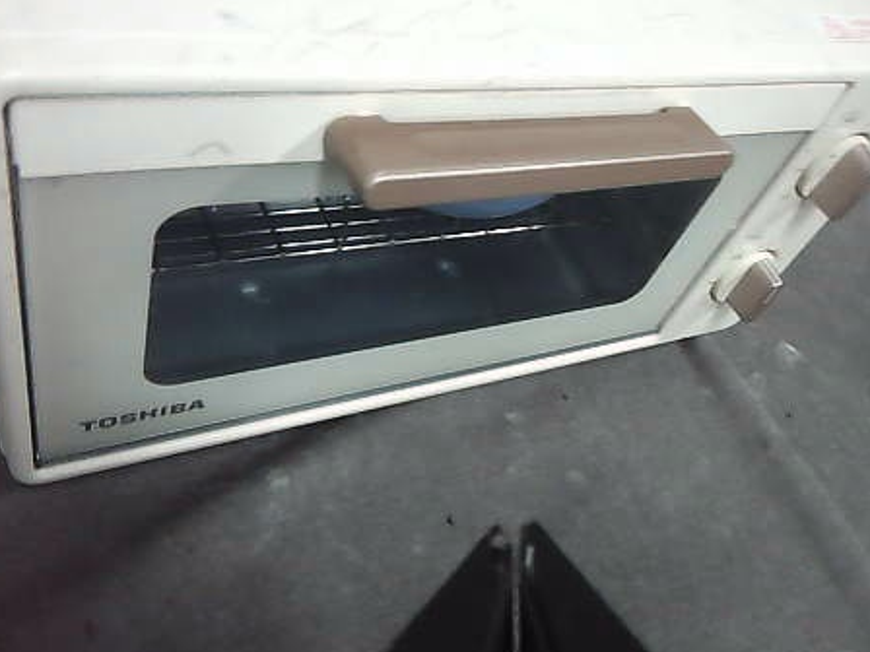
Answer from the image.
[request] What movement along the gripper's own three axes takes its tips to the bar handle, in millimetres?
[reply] 17 mm left, 33 mm up and 140 mm forward
